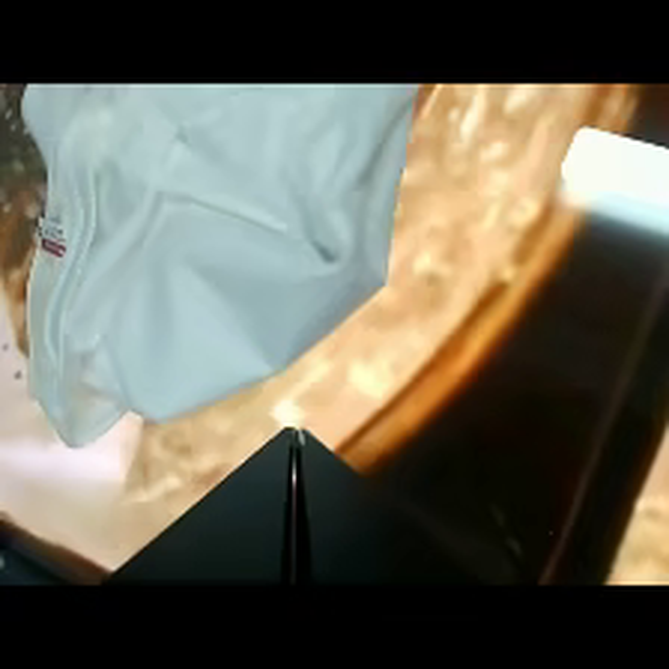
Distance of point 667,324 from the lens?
29.5 cm
